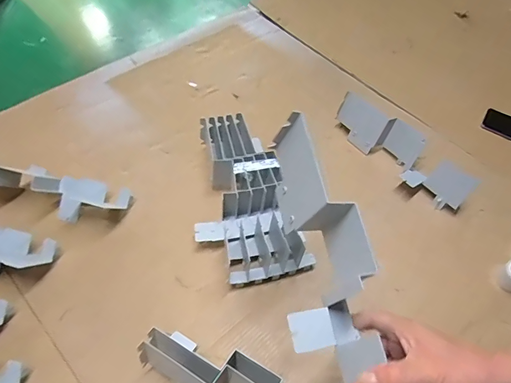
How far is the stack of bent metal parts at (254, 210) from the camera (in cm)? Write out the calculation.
Edge pixels: (205, 118), (265, 281)
Real size ≈ 31.9 cm
Apparent size = √((265 − 205)² + (281 − 118)²) = 174 px
Focal length ≈ 390 px
Distance = focal length × real size / apparent size = 390 × 31.9 / 174 = 71.5 cm
